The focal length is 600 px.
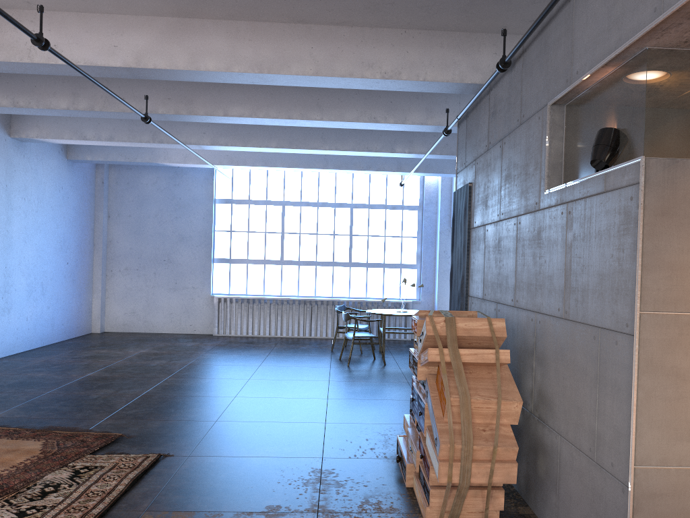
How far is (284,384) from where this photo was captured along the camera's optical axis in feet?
26.0

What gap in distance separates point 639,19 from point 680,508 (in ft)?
7.39

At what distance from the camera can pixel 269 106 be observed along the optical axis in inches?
302

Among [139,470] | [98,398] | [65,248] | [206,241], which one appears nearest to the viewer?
[139,470]

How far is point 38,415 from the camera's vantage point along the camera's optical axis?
6.05 metres

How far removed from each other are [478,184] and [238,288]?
8472 mm

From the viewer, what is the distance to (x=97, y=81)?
5.61 metres

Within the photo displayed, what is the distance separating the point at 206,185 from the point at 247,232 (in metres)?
1.35

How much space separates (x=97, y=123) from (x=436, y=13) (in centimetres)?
635

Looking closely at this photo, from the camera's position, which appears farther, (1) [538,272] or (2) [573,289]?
(1) [538,272]

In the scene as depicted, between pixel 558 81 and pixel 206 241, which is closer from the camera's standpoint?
pixel 558 81

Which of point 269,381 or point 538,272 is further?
point 269,381

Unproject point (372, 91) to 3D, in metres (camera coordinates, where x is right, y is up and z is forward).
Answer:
(0.03, 2.34, 7.73)

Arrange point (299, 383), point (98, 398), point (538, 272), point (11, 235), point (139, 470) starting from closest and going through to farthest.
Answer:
point (538, 272)
point (139, 470)
point (98, 398)
point (299, 383)
point (11, 235)

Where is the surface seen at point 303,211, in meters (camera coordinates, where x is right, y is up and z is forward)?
(-1.50, 1.35, 13.34)

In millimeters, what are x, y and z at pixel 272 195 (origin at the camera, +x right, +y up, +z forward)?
(-2183, 1695, 13302)

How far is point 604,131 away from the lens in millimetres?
3183

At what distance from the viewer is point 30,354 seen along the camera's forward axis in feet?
32.0

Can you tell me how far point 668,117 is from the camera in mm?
2898

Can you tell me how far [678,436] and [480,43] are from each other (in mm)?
4448

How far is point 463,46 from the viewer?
234 inches

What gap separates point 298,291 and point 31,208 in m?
5.47

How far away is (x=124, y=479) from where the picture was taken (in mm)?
4247
